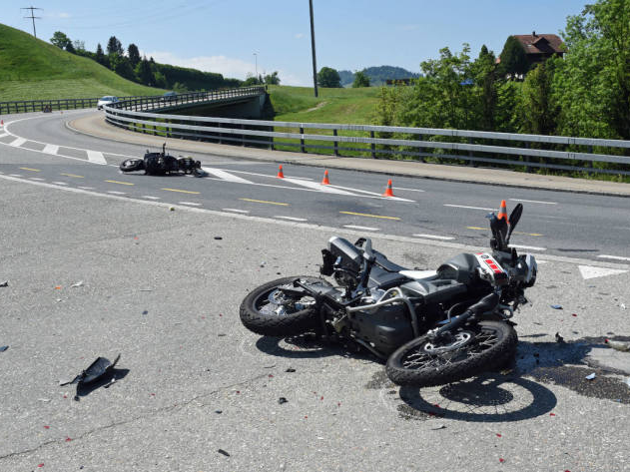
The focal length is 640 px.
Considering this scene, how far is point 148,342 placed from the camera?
6.14 m

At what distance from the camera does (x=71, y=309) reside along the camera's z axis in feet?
23.5

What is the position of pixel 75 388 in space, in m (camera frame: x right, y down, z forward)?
(-1.95, 1.25, 5.17)

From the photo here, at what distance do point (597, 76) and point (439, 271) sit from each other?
5361 cm

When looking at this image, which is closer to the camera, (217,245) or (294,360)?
(294,360)

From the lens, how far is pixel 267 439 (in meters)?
4.34

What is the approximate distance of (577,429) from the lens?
4329 mm

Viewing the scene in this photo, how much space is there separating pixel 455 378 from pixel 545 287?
3714 mm

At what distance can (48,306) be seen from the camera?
23.9 ft

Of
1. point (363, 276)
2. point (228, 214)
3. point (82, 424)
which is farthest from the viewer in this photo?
point (228, 214)

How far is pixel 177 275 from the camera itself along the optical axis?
27.7 feet

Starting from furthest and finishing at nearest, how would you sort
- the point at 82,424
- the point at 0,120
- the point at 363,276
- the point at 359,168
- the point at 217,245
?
the point at 0,120 > the point at 359,168 > the point at 217,245 > the point at 363,276 > the point at 82,424

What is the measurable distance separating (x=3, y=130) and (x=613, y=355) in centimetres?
4196

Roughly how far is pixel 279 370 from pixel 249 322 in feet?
1.97

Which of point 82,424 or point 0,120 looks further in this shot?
point 0,120

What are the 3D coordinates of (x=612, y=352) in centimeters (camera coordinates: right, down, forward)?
(262, 103, 562)

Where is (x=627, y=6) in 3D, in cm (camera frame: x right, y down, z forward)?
(2482, -1824, 5071)

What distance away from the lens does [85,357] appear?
578 cm

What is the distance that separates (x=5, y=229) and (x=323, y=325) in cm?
824

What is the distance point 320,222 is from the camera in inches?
487

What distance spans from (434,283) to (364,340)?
2.57 ft

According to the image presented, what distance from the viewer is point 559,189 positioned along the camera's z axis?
1673cm

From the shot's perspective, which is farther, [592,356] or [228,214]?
[228,214]
